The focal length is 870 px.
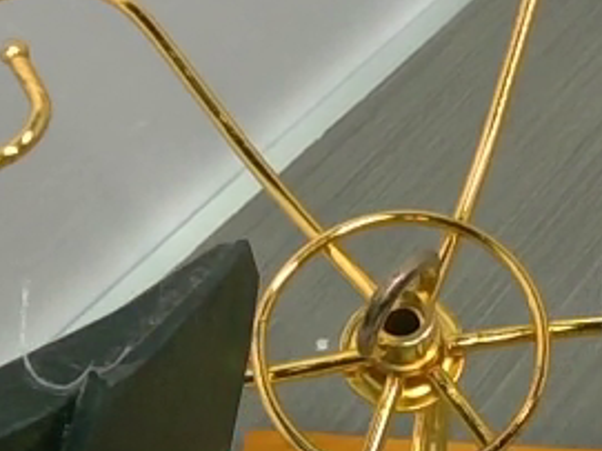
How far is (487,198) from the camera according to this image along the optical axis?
1.781ft

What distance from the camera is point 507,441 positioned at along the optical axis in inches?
6.26

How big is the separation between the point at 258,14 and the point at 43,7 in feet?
0.470

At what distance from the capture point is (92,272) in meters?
0.550

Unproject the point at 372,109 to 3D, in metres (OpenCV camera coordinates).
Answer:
(0.049, -0.079, 0.592)

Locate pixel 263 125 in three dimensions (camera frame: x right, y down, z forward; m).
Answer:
(-0.024, -0.067, 0.585)

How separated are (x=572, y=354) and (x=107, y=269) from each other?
0.927ft

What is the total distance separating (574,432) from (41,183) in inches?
12.28

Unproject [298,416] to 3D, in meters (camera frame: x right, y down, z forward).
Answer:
(0.000, 0.105, 0.493)

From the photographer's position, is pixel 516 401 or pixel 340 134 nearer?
pixel 516 401

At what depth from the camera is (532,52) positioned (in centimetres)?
59.7

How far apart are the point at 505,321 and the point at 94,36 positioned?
272 millimetres

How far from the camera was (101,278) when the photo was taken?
55.6cm

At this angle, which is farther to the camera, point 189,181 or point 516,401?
point 189,181

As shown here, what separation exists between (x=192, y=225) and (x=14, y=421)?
49.4 cm

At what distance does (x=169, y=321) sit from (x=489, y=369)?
1.319ft

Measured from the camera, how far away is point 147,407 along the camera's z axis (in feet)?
0.331

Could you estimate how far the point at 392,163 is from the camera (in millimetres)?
568

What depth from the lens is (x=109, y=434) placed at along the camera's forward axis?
3.55 inches

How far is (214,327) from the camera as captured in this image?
0.417 ft
